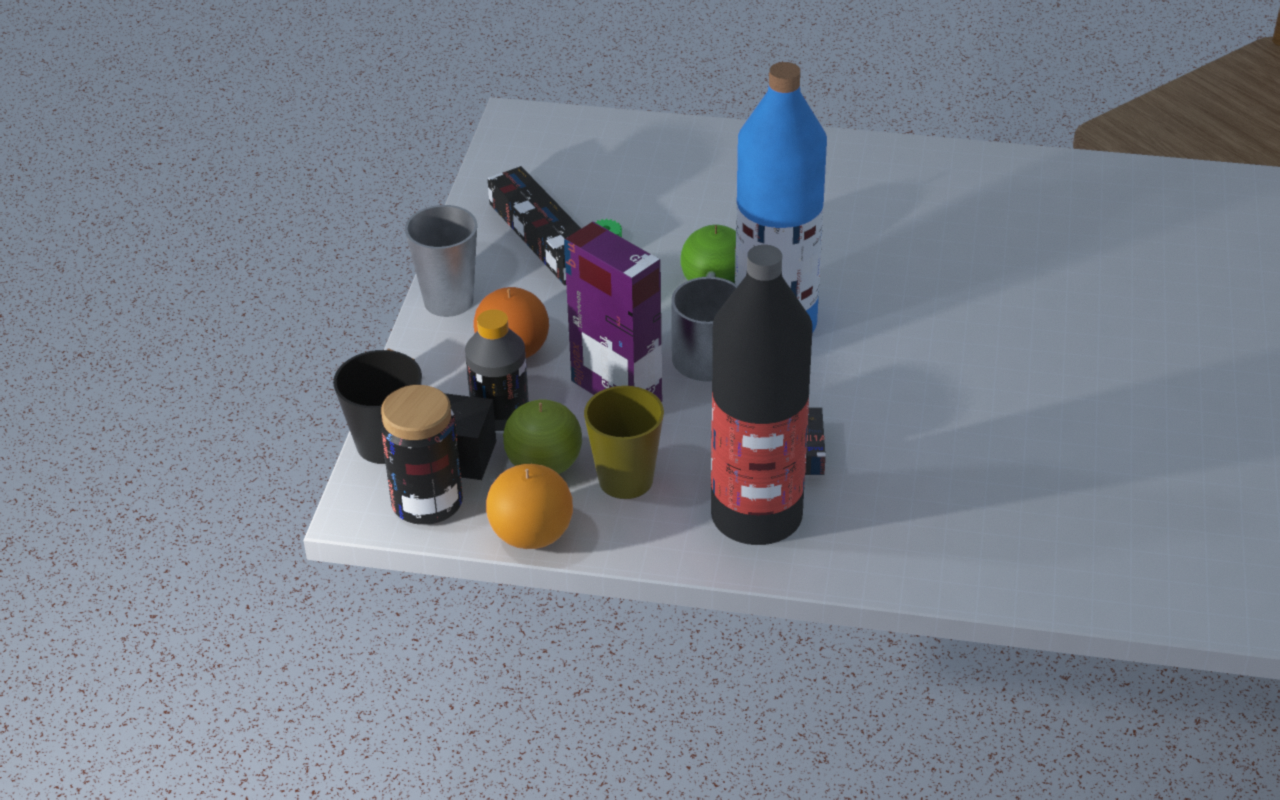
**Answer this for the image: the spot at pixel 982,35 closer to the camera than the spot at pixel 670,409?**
No

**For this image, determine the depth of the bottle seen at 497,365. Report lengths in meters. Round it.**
2.0 meters

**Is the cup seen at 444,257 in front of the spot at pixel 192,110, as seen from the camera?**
Yes

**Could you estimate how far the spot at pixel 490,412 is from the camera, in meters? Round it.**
2.0 meters

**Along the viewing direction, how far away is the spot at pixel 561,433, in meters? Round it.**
2.0 meters

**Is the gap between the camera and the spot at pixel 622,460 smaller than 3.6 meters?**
Yes

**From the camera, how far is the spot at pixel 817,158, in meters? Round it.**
2.0 meters

